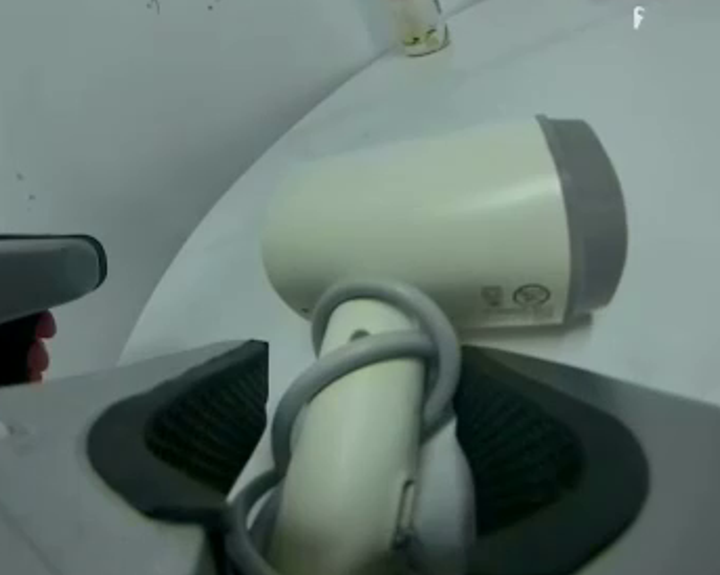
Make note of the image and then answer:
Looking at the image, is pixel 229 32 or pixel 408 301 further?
pixel 229 32

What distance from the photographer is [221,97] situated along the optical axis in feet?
1.070

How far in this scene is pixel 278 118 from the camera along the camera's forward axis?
1.249 feet

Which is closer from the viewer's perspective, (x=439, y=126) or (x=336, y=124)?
(x=439, y=126)

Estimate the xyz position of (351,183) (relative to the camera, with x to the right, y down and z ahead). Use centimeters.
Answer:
(-0.3, -3.3, 9.7)

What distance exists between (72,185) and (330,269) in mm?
382

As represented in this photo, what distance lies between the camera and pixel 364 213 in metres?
0.094

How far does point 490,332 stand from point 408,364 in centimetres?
6.9

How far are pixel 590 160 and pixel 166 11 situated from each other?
1.400ft

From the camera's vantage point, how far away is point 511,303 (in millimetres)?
92

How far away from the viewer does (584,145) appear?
7.5 cm

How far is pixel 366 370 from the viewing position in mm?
86

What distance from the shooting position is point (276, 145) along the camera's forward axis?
340 millimetres

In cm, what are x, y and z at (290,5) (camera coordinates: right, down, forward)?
(-9.5, -36.3, 30.2)

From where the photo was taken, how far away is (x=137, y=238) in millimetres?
356

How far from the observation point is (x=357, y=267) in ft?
0.326

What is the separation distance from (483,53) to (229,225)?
0.343 meters

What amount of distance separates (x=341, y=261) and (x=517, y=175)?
0.192 feet

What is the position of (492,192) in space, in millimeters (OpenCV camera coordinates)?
(36, -24, 79)

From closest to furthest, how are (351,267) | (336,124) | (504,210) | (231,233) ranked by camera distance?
(504,210) < (351,267) < (231,233) < (336,124)

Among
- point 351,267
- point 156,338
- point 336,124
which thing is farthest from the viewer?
point 336,124

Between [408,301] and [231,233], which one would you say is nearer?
[408,301]

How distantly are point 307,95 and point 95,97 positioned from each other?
0.902ft
